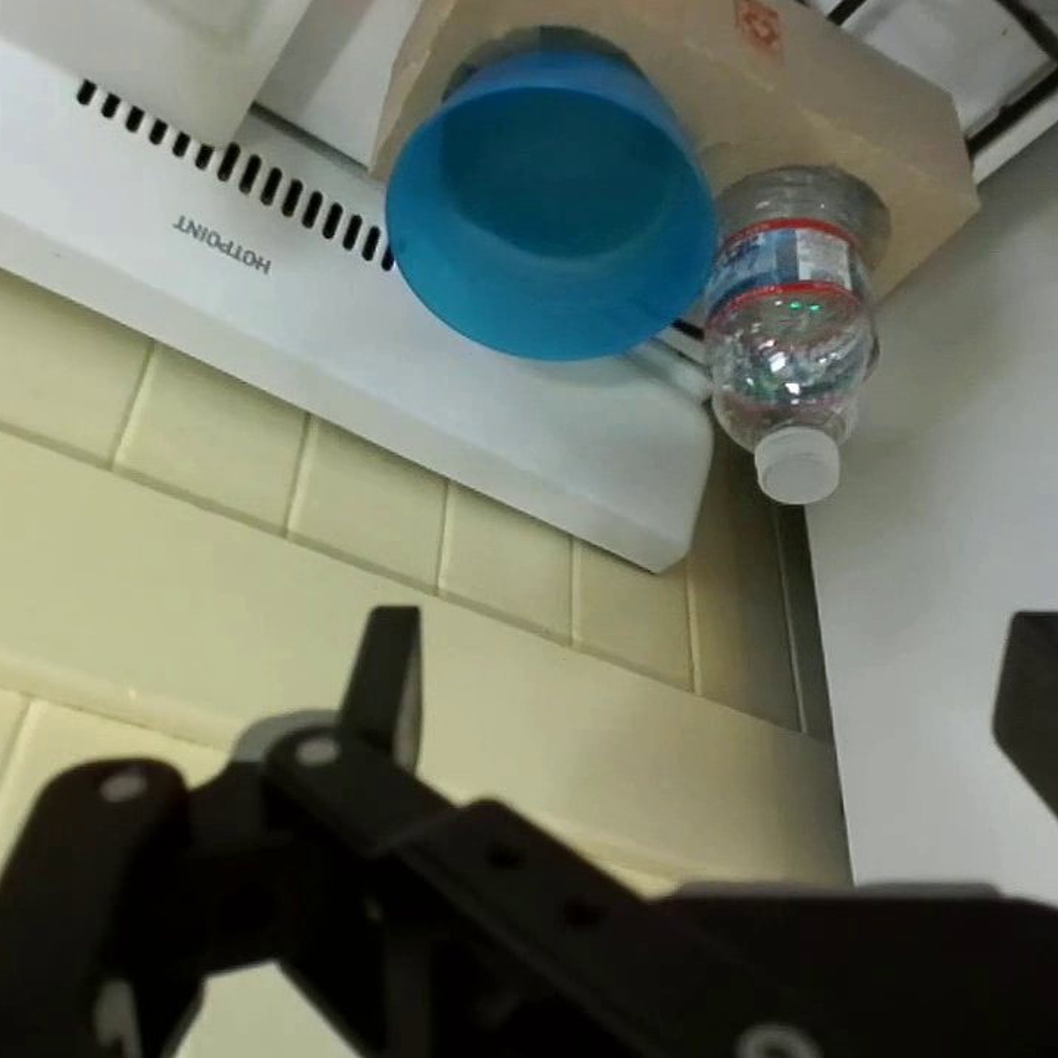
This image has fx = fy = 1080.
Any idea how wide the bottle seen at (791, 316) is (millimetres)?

about 63mm

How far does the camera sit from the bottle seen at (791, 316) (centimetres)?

about 39.2cm

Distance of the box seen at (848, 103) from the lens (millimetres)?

about 409mm

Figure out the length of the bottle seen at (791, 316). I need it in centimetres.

about 12.8cm

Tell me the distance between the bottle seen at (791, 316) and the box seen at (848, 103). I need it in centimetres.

about 9.0cm

